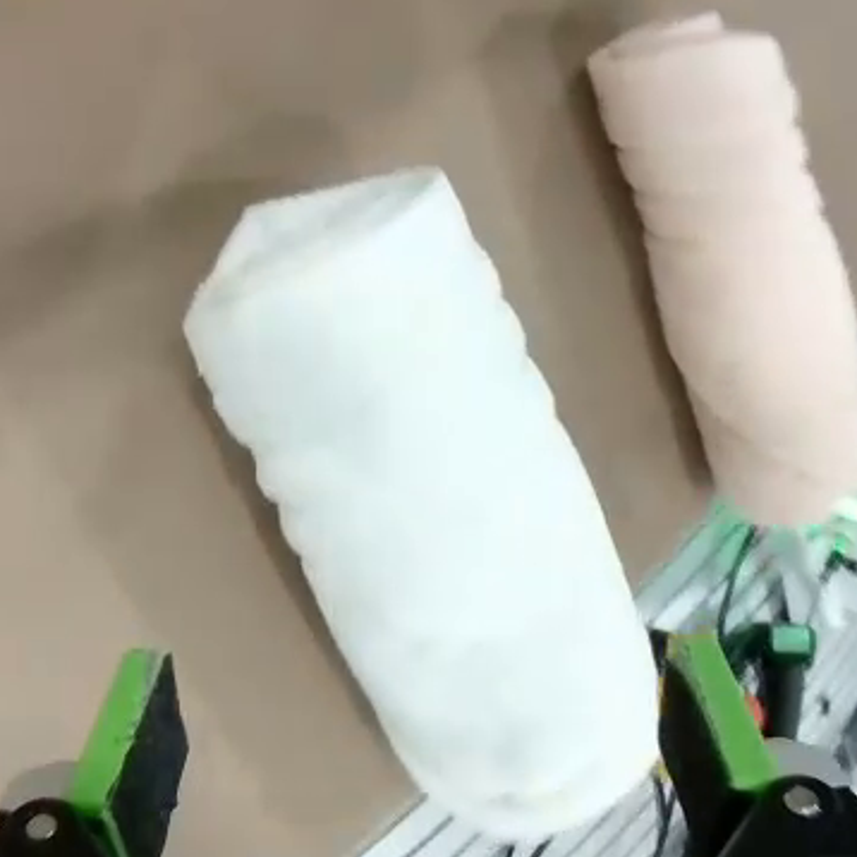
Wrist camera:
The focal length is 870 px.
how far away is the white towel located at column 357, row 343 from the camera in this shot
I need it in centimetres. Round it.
21cm
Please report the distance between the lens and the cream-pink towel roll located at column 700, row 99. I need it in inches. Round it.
12in
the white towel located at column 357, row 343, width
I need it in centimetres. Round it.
8cm
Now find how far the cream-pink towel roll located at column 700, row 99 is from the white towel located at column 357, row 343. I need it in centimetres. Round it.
18cm
